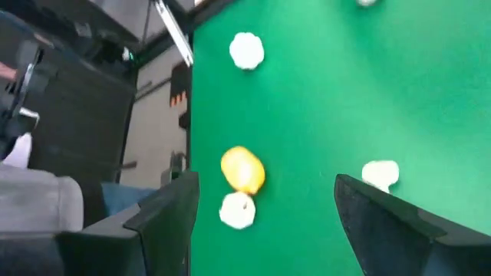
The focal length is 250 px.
Can you tell how far the white bulb at [238, 211] is from the camera?
Answer: approximately 326 millimetres
would the white bulb at [238, 211] be more than 87 millimetres across
Answer: nope
